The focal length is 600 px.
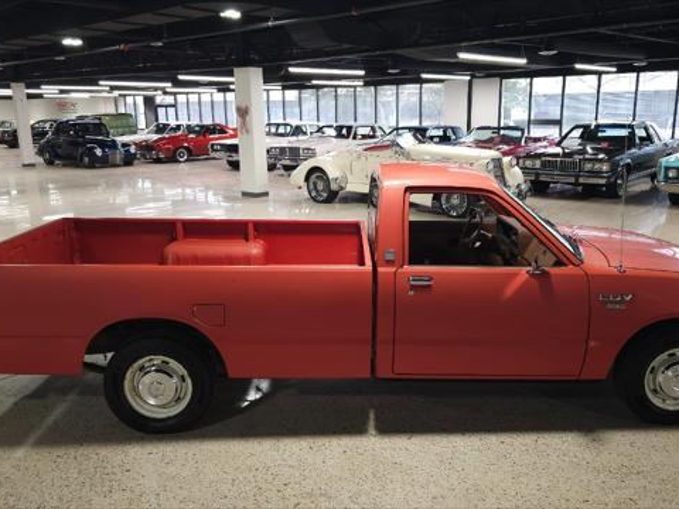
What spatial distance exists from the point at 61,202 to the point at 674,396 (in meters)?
13.8

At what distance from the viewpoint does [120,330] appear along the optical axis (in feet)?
12.5

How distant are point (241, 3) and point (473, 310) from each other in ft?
26.6

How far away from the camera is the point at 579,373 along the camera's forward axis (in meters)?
3.78

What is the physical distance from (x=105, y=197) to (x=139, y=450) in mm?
12514

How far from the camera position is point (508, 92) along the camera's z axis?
2649cm

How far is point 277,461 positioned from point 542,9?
393 inches

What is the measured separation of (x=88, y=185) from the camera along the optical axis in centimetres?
1750

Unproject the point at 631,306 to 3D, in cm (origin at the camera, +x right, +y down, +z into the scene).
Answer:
(179, 32, 361)

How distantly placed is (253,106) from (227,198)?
265cm

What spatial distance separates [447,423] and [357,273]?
4.11 ft

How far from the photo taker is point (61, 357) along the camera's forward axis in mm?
3752

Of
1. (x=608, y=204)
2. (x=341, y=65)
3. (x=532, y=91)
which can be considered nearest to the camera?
(x=608, y=204)

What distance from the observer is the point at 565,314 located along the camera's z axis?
3643 mm

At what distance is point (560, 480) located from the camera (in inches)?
133

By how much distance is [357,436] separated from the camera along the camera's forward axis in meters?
3.87

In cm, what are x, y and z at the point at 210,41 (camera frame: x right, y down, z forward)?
(-361, -596, 1703)

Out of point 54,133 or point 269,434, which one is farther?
point 54,133

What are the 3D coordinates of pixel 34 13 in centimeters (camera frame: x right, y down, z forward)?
(-646, -512, 1309)

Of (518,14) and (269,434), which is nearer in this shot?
(269,434)

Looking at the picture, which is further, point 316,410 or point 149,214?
point 149,214

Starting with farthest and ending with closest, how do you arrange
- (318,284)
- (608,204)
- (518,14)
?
(608,204) → (518,14) → (318,284)

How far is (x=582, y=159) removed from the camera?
1353 cm
